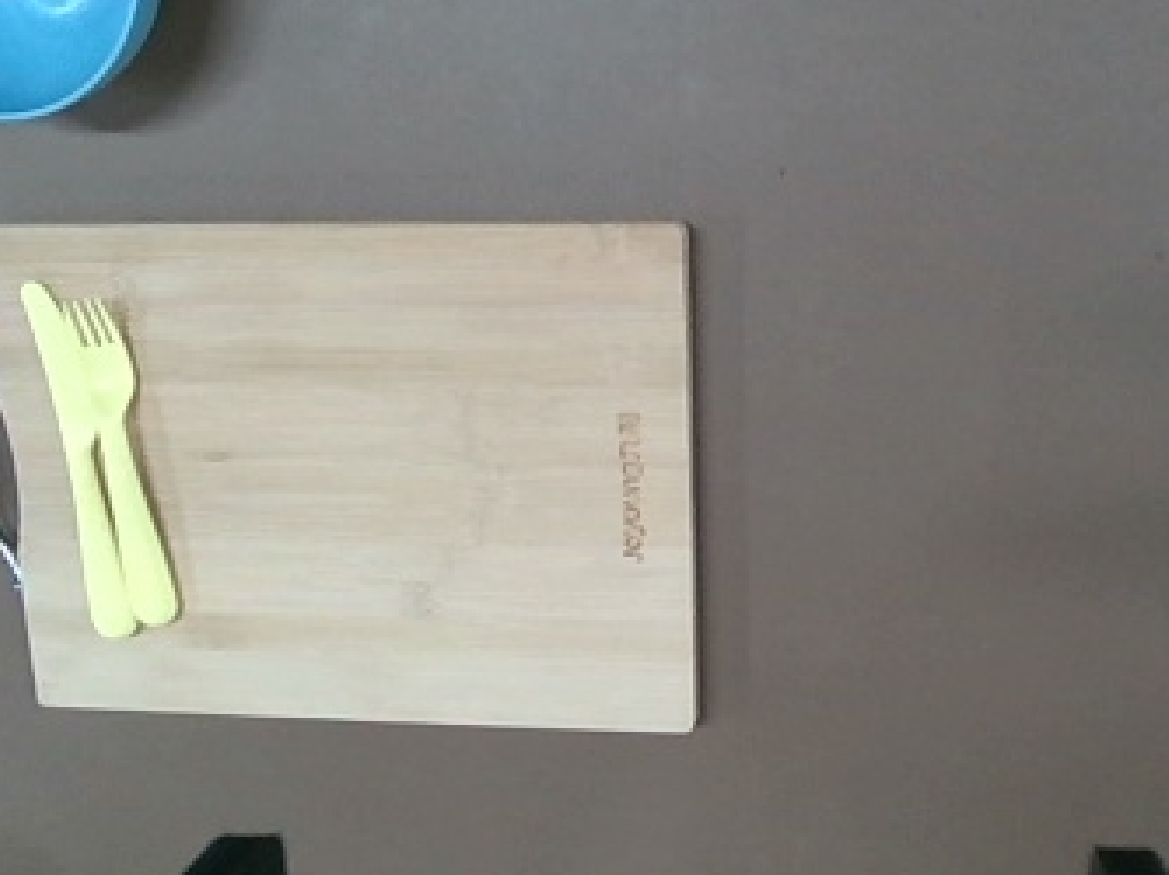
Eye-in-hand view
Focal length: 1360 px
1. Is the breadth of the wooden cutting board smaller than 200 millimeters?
no
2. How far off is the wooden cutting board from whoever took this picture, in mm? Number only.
620
